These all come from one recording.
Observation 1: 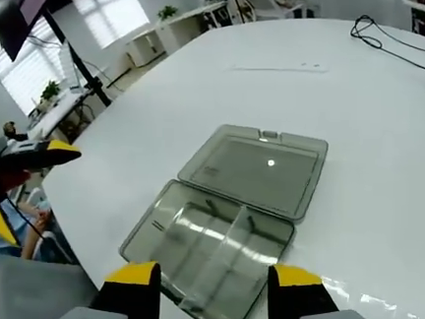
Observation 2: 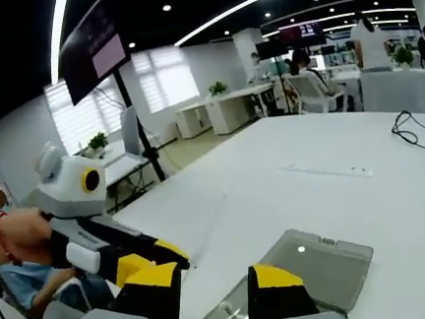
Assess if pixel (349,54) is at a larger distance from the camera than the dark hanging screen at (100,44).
Yes.
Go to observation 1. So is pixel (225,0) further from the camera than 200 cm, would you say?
Yes.
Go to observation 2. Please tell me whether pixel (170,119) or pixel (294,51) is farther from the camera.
Pixel (170,119).
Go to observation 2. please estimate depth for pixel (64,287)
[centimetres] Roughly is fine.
Around 63 cm.
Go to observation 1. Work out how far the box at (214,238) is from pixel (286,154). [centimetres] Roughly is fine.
Around 13 cm.
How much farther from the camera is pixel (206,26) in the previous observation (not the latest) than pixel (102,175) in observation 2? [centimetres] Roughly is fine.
351 cm.
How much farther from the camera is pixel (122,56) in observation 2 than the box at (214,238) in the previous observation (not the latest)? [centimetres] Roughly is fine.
42 cm.
